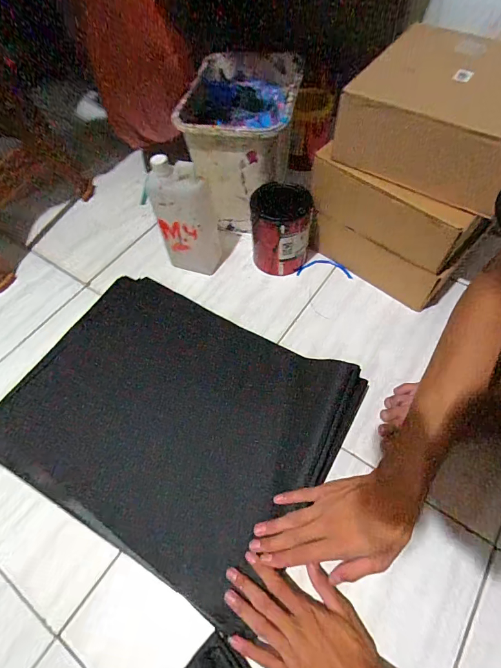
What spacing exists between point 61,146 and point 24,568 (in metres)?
0.898

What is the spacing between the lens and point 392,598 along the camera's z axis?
18.36 inches

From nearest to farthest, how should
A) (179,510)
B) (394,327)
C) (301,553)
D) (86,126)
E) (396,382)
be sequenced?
(301,553) < (179,510) < (396,382) < (394,327) < (86,126)

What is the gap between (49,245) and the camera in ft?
3.019

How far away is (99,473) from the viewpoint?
0.553m

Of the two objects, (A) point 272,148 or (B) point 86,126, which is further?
(B) point 86,126

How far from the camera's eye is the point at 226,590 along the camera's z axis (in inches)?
17.77

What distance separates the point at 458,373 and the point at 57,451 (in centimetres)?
56.9

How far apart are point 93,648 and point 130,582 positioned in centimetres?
7.6

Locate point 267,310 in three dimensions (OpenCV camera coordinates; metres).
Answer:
(0.032, -0.044, 0.690)

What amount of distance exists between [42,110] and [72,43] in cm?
20.7

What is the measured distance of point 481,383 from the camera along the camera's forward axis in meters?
0.402

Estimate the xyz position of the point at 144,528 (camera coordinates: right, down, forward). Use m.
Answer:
(-0.146, 0.267, 0.511)

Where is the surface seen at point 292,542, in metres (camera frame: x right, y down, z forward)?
(0.049, 0.243, 0.433)

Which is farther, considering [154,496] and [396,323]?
[396,323]

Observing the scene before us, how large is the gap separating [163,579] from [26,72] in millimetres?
974

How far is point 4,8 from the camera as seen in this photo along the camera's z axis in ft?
2.196

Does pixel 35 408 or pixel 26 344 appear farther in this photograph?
pixel 26 344

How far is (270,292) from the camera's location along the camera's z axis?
713 mm

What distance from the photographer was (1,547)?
515 mm

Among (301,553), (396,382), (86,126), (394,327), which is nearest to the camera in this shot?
(301,553)

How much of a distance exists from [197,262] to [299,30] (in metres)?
0.433

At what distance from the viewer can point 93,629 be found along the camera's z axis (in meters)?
0.462
